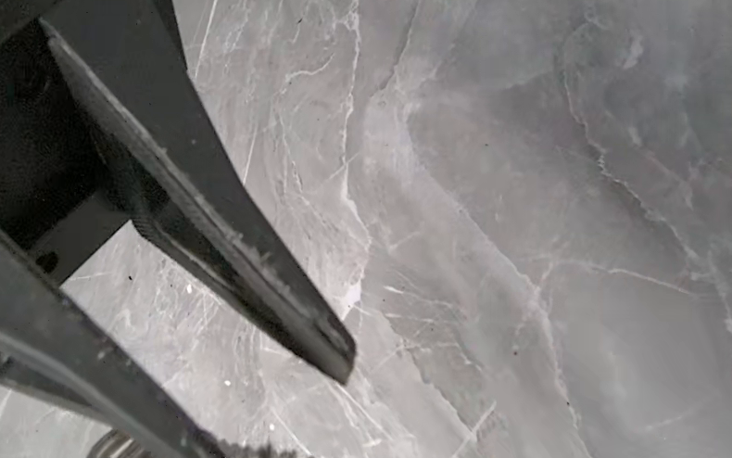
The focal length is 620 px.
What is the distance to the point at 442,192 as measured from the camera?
420 millimetres

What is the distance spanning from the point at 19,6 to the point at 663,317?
13.82 inches

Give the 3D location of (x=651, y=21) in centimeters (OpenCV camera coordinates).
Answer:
(18.2, -12.9, 44.6)

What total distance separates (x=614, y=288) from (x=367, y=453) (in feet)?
0.53

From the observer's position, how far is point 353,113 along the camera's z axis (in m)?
0.46

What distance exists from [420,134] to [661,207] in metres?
0.15

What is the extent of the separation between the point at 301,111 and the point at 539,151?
0.546ft

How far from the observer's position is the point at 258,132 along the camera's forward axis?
0.47 meters

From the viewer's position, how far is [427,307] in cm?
39.1

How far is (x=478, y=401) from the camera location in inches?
14.33

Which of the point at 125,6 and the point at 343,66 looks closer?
the point at 125,6

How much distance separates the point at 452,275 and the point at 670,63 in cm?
18.8

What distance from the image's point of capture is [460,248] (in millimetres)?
403

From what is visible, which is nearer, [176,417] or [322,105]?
[176,417]

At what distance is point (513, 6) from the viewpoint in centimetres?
47.2

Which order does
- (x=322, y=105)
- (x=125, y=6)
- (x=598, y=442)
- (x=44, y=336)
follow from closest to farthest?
1. (x=44, y=336)
2. (x=125, y=6)
3. (x=598, y=442)
4. (x=322, y=105)

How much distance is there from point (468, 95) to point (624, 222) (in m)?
0.13

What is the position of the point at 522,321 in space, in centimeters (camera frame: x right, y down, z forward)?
(8.5, 4.8, 37.9)

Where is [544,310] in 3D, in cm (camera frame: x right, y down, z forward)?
(9.7, 4.2, 38.0)

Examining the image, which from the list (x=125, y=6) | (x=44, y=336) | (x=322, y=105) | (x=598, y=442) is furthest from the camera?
(x=322, y=105)

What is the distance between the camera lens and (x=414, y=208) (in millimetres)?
420

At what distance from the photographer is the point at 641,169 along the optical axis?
40.5cm

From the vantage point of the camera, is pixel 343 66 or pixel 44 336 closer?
pixel 44 336
